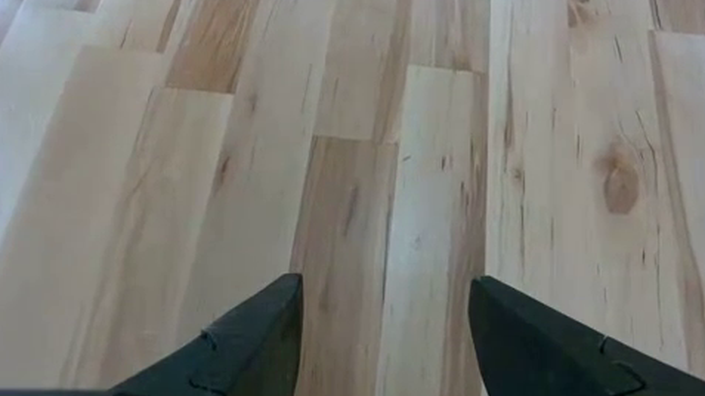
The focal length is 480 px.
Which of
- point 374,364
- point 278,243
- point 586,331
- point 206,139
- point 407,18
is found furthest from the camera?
point 407,18

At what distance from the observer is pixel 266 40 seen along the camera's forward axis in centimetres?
26.6

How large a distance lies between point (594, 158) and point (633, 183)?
2.2 centimetres

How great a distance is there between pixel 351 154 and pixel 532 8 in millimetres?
140

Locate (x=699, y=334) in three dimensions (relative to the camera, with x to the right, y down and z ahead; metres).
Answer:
(0.152, 0.060, 0.206)

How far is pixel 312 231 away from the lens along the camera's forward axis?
0.731 feet

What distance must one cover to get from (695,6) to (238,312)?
1.051ft

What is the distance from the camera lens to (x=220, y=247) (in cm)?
22.0

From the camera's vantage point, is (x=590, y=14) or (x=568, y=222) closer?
(x=568, y=222)

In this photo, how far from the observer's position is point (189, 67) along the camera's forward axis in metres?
0.258

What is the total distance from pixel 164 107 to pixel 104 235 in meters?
0.072

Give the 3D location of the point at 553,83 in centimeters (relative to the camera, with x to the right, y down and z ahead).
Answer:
(10.7, -6.1, 25.6)

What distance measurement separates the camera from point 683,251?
22.0 centimetres

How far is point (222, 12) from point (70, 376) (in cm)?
20.0

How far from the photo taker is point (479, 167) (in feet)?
0.775

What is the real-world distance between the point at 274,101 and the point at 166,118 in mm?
56

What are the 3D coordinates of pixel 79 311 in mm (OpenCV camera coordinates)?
(-121, 50, 208)

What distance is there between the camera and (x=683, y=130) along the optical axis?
0.245m

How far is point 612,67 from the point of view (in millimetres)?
261

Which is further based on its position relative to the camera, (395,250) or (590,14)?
(590,14)

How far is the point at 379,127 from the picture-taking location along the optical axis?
24.5 centimetres

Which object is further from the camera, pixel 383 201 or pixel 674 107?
pixel 674 107

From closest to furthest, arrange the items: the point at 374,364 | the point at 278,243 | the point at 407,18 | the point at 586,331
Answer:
1. the point at 586,331
2. the point at 374,364
3. the point at 278,243
4. the point at 407,18
